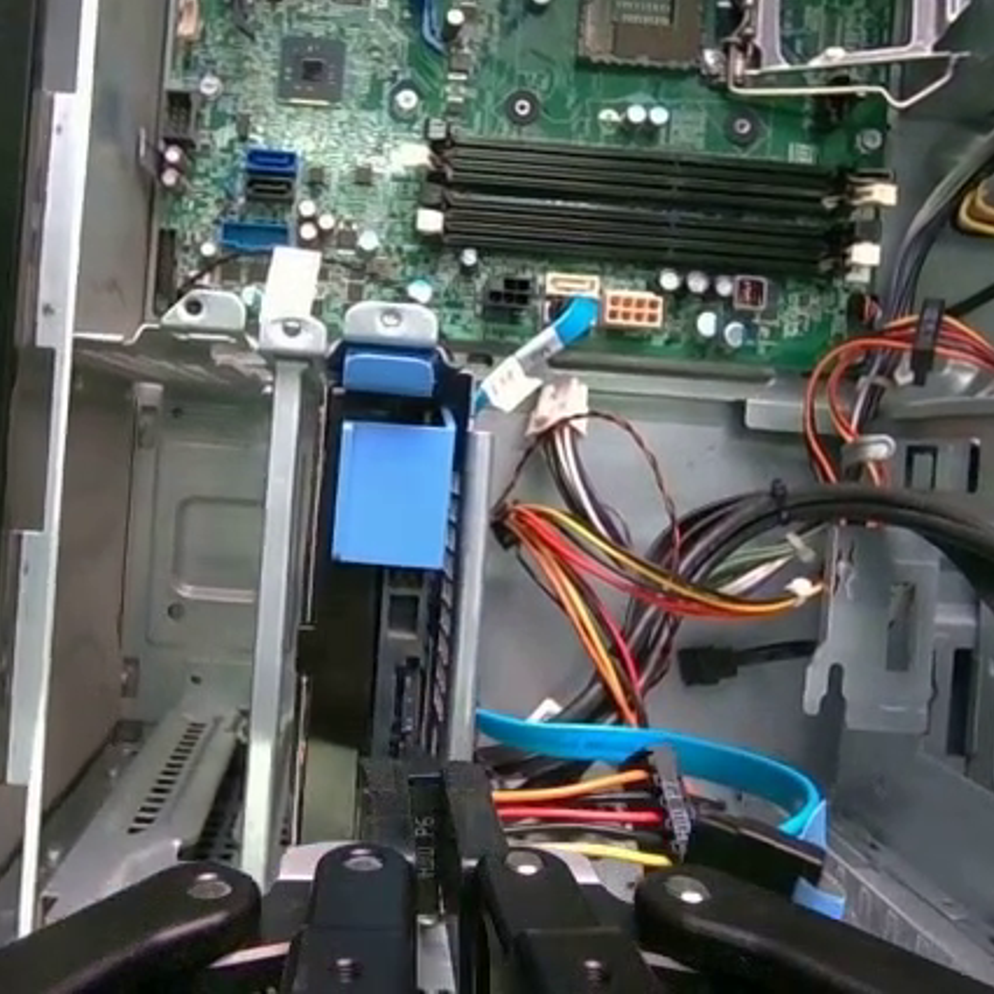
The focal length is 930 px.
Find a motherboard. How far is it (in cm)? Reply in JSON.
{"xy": [444, 82], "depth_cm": 30.7}
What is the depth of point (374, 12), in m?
0.31
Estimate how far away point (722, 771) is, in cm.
18.8
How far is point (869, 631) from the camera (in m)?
0.27
